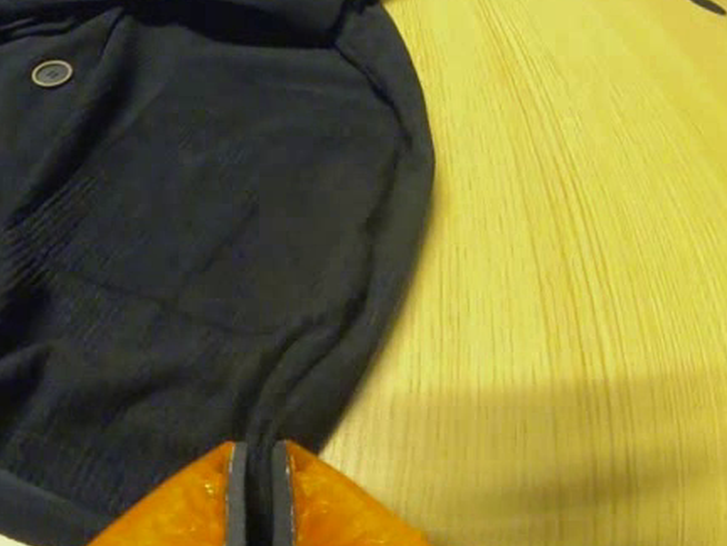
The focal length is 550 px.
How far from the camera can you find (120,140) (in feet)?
0.732

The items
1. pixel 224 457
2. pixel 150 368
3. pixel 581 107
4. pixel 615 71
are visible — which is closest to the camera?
pixel 224 457

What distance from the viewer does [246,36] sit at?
0.274 m

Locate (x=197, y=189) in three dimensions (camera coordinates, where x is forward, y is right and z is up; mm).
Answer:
(209, -64, 38)

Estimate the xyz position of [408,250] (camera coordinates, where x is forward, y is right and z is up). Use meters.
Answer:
(0.197, 0.016, 0.009)

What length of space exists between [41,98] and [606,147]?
0.294 meters

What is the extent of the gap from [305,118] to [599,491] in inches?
8.12

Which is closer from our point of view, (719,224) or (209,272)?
(209,272)

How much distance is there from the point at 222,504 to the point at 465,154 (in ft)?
0.664

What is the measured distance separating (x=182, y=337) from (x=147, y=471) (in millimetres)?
49

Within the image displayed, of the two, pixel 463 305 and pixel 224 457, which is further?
pixel 463 305

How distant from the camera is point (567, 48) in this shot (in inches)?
13.69

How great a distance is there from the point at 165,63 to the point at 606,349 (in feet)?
0.841

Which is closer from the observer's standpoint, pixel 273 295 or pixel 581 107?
pixel 273 295

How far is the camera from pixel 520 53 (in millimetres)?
330

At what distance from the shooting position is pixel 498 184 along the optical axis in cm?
23.9

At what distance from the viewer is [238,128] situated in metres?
0.234

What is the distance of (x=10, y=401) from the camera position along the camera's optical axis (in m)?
0.139

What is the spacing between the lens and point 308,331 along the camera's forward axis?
0.558 feet

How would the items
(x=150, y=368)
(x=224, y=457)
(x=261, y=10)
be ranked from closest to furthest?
(x=224, y=457)
(x=150, y=368)
(x=261, y=10)

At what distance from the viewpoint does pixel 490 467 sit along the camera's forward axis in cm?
15.5

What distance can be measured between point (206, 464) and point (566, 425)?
0.113 meters

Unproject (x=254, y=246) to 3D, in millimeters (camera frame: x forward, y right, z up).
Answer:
(194, -38, 11)
